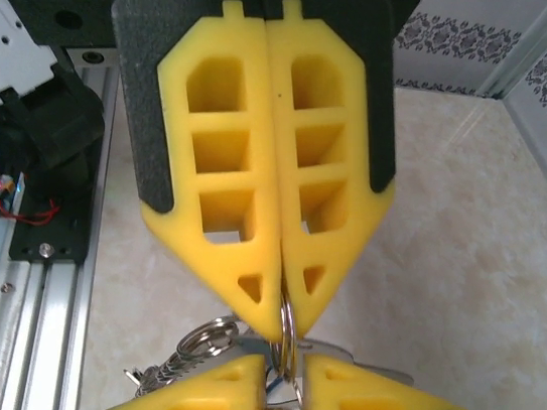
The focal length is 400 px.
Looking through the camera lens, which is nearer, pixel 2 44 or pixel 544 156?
pixel 2 44

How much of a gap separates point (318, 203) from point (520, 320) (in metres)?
0.531

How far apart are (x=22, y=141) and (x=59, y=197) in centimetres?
9.7

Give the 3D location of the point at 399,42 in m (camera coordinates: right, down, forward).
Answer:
(0.232, -0.297, 0.732)

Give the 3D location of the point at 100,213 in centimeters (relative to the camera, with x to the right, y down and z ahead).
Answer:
(-19.7, 1.0, 45.5)

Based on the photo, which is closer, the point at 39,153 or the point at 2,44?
the point at 2,44

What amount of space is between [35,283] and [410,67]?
2.383 feet

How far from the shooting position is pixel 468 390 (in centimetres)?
43.0

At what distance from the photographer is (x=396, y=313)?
1.526 ft

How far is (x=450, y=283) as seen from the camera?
1.665ft

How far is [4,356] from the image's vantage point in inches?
13.92

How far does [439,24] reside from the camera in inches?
27.93

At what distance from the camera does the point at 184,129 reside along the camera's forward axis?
0.073 meters

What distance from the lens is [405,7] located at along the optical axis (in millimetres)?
115

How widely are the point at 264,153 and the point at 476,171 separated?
664 mm

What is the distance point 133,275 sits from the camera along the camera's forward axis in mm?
421

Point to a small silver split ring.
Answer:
[288,332]

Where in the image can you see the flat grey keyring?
(349,357)
